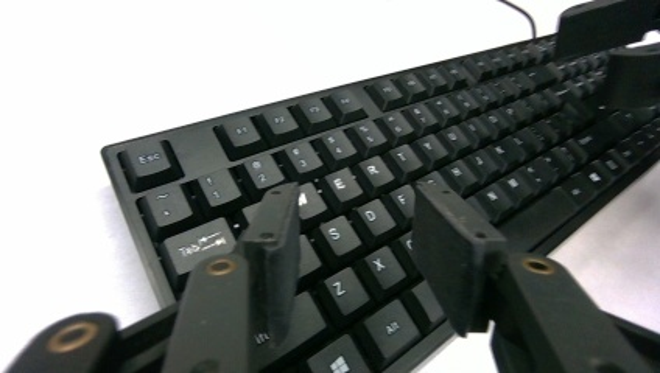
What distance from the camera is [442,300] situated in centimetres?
8.7

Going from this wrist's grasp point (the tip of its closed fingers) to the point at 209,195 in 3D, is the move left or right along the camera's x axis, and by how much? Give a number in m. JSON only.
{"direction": "left", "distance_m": 0.055}

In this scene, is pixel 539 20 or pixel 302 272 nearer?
pixel 302 272

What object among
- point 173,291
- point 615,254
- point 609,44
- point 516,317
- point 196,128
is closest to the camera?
point 516,317

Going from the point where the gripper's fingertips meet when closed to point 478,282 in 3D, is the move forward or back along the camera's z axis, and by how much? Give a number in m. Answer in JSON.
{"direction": "back", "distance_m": 0.040}

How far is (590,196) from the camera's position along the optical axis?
190mm

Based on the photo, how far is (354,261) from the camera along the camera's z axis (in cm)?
13.7

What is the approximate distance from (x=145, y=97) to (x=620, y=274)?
27.6cm

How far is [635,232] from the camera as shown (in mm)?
213

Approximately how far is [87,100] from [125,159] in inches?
2.30

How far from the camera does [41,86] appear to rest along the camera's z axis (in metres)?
0.158

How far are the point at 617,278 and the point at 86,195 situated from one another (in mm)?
270

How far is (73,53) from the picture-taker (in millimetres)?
172

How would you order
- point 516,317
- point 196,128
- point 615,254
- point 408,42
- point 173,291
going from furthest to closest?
1. point 408,42
2. point 615,254
3. point 196,128
4. point 173,291
5. point 516,317

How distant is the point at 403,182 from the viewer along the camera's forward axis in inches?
6.33

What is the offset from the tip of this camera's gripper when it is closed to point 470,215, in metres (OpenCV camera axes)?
(0.025, -0.001, -0.032)

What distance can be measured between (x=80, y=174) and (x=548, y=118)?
259mm

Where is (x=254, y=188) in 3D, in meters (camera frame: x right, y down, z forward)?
(-0.030, 0.001, 0.135)

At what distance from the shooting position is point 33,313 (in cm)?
11.2

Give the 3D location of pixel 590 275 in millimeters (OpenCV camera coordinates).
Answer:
(143, 49, 184)

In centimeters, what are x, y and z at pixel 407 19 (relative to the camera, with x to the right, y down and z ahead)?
(6.4, -13.9, 27.8)

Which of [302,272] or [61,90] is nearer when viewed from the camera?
[302,272]

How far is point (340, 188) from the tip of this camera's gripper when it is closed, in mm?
32

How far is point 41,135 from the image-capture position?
145 millimetres

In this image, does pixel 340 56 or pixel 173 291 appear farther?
pixel 340 56

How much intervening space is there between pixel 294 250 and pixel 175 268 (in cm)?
5.0

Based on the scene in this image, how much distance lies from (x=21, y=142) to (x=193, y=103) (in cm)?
7.3
